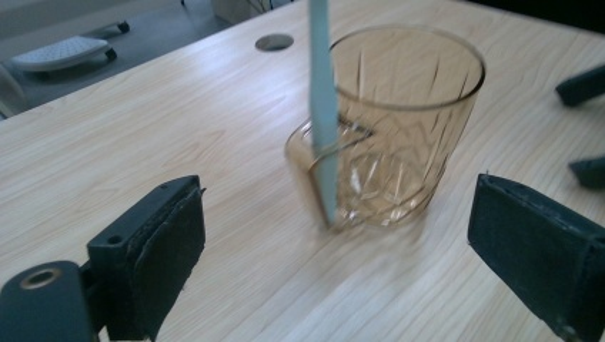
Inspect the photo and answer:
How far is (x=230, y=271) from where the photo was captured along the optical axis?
19.2cm

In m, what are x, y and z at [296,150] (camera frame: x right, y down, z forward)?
(-0.002, -0.010, 0.149)

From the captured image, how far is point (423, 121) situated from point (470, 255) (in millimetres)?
103

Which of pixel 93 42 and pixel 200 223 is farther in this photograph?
pixel 93 42

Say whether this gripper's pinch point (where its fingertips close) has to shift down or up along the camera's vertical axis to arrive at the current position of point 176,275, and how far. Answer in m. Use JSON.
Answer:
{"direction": "down", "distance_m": 0.020}

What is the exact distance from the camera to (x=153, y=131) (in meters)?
0.29

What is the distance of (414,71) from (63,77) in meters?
1.98

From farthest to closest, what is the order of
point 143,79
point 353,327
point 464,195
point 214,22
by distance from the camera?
point 214,22 > point 143,79 > point 464,195 > point 353,327

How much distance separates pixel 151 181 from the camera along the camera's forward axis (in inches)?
9.80

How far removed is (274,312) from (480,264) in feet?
0.41

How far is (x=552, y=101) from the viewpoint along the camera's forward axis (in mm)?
273

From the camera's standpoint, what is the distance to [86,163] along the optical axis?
0.27 metres

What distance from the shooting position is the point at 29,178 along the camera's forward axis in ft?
0.86

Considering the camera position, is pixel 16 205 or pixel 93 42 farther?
pixel 93 42

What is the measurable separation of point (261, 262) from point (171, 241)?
12.7cm

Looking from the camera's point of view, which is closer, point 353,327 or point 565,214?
point 565,214

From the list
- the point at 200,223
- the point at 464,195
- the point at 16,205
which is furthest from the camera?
the point at 16,205

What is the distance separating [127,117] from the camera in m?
0.31

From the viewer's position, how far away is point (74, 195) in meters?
0.25

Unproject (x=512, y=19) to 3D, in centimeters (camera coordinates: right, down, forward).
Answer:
(26.6, -19.0, 38.5)

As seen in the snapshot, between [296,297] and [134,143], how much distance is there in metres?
0.21

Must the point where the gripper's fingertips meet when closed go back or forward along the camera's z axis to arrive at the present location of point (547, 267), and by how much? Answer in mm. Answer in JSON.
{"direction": "back", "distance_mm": 45}

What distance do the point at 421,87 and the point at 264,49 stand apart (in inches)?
9.70

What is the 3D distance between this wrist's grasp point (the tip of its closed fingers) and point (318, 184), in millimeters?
44

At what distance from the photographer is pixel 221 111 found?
0.30 meters

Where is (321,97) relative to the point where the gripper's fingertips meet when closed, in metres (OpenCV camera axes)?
(-0.003, -0.035, 0.009)

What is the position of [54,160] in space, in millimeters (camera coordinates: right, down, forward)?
(-223, -9, 277)
